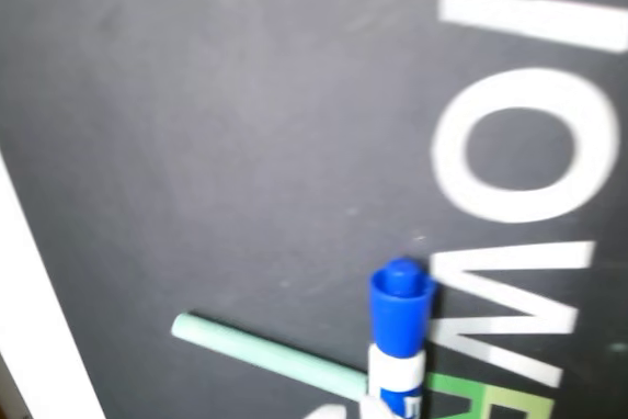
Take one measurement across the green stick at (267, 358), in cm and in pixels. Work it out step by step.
Physical span ≈ 1.1 cm
Edge pixels: (264, 369), (274, 342)
Span in the image = √((274 − 264)² + (369 − 342)²) = 29 px
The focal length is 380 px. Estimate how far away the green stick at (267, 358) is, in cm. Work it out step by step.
Depth = focal length × physical span / span in the image = 380 × 1.1 / 29 = 14.4 cm
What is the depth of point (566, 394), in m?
0.118
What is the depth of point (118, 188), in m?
0.144
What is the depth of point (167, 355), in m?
0.177
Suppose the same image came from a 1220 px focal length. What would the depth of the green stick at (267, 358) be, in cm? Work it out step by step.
Depth = focal length × physical span / span in the image = 1220 × 1.1 / 29 = 46.3 cm
